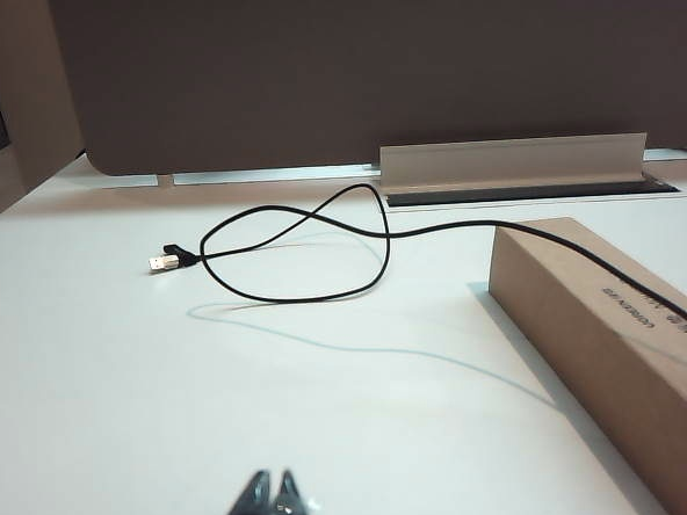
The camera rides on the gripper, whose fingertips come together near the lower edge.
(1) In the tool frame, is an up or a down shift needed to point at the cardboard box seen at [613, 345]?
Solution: Down.
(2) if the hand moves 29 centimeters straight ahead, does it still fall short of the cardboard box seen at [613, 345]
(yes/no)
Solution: No.
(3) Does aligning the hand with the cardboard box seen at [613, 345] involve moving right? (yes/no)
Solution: Yes.
